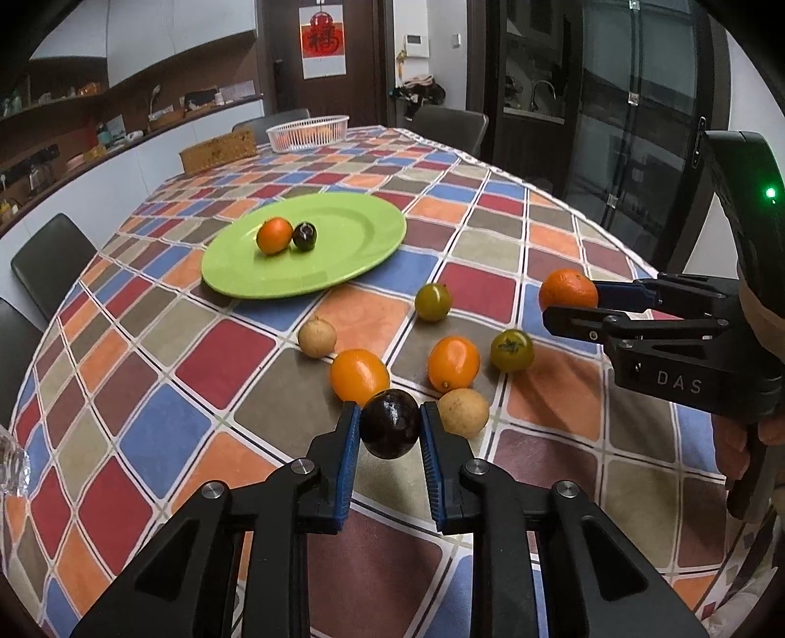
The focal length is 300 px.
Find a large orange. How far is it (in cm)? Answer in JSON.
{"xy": [358, 373], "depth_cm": 16.0}
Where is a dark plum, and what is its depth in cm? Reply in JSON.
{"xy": [391, 419], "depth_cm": 10.7}
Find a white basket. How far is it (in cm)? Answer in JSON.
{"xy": [317, 131], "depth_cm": 68.9}
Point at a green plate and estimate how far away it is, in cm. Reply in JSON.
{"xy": [358, 229], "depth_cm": 31.7}
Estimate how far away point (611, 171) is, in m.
0.902
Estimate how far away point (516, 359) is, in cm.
17.2
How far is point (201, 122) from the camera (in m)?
1.253
